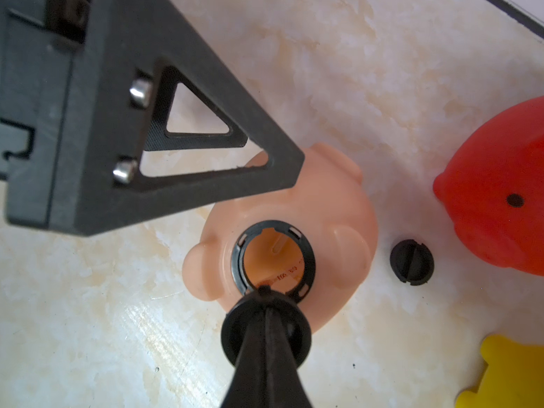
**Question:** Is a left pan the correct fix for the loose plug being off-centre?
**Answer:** No.

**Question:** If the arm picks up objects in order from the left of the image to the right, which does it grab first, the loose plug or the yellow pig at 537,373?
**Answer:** The loose plug.

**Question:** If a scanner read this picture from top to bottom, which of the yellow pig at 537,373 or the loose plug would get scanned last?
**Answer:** The yellow pig.

